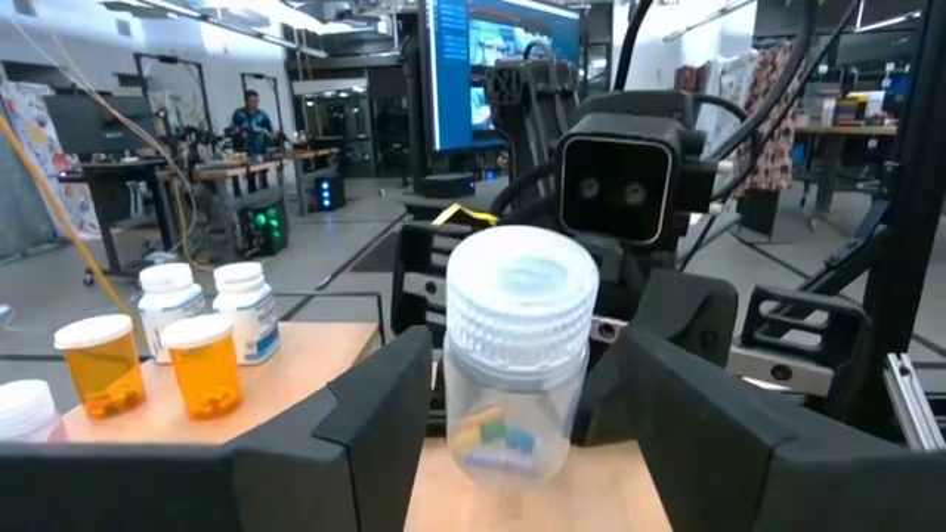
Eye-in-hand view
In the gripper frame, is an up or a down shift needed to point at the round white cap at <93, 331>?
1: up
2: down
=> 2
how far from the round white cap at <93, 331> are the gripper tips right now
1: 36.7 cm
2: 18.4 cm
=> 1
